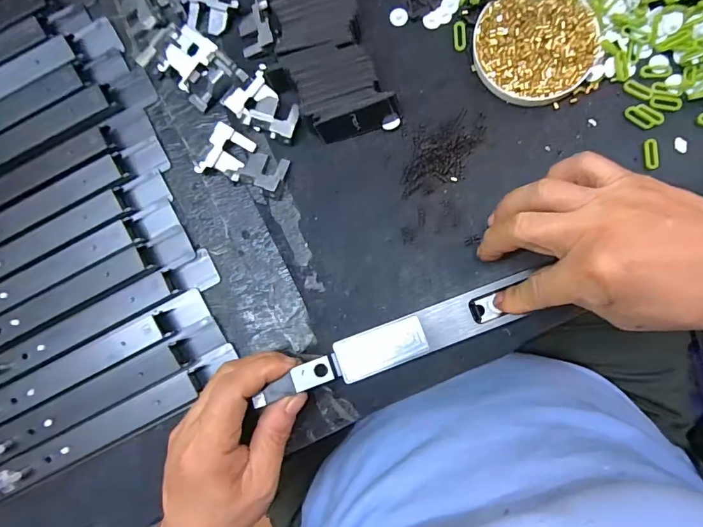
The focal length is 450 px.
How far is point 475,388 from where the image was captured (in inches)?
12.59

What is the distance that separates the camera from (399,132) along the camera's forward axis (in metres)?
0.295

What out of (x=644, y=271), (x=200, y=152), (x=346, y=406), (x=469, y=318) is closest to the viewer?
(x=644, y=271)

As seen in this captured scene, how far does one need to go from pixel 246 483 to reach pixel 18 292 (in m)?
0.202

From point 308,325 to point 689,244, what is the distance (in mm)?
212

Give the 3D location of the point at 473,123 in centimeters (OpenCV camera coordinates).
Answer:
(8.1, -9.1, 28.6)

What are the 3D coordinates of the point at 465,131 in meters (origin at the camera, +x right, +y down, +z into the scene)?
(0.075, -0.086, 0.286)

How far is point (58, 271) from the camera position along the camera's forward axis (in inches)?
12.36

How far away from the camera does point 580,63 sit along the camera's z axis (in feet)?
0.878

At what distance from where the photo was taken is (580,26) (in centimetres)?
26.7

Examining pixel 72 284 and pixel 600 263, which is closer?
pixel 600 263

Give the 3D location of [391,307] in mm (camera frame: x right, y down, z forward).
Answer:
(27, 28, 286)

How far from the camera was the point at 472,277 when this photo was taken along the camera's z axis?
278 mm

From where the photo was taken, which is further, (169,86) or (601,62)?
(169,86)

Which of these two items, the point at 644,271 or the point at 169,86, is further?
the point at 169,86

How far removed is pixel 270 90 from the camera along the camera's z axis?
305mm

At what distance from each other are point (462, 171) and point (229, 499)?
0.231 meters

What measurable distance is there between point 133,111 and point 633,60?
332 millimetres

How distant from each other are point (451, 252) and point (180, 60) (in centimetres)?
21.6

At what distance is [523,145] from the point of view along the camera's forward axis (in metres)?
0.280

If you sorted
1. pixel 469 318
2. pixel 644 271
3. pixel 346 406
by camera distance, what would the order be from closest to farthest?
1. pixel 644 271
2. pixel 469 318
3. pixel 346 406

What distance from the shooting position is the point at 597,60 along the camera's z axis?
26.6cm
